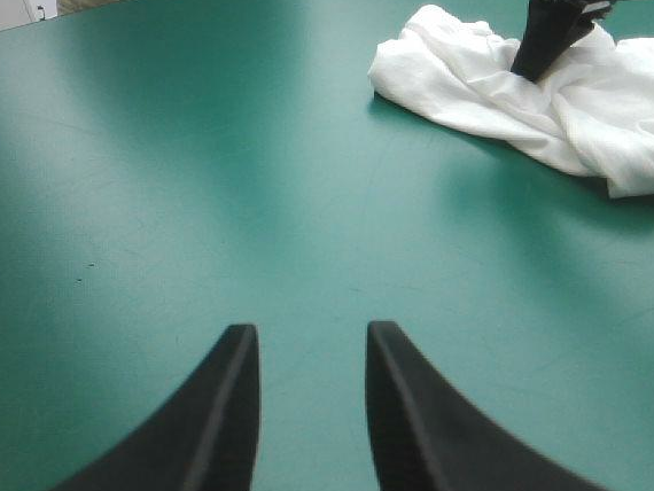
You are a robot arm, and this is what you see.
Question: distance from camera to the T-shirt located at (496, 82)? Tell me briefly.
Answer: About 474 mm.

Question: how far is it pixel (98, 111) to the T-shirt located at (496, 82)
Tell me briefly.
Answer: Roughly 351 mm in a straight line.

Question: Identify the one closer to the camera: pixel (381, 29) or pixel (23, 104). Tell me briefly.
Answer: Pixel (23, 104), by the look of it.

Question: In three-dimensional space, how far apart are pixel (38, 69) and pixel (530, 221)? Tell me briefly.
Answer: Close to 492 mm.

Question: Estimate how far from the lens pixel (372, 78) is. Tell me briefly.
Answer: The depth is 510 mm.

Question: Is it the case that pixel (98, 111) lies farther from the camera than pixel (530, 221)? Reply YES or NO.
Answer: YES

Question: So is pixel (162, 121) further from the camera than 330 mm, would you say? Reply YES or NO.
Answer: YES

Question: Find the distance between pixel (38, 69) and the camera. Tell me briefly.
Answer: Pixel (38, 69) sits about 564 mm away.

